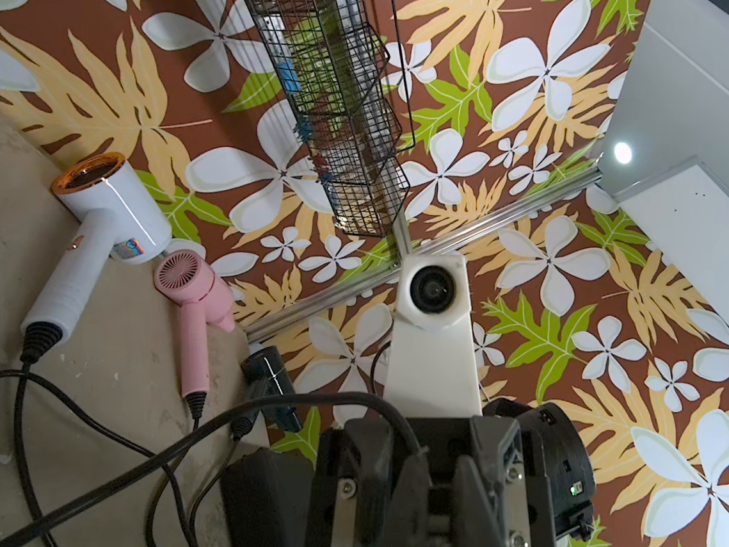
camera range to point (x=474, y=195): 954 mm
camera range to point (x=482, y=155): 855 mm
camera range to point (x=463, y=442): 183 mm
camera range to point (x=671, y=281): 868 mm
camera range to point (x=543, y=179): 998 mm
camera range to point (x=560, y=234): 999 mm
camera range to point (x=160, y=246): 601 mm
distance from point (x=543, y=179) to point (x=463, y=442): 953 mm
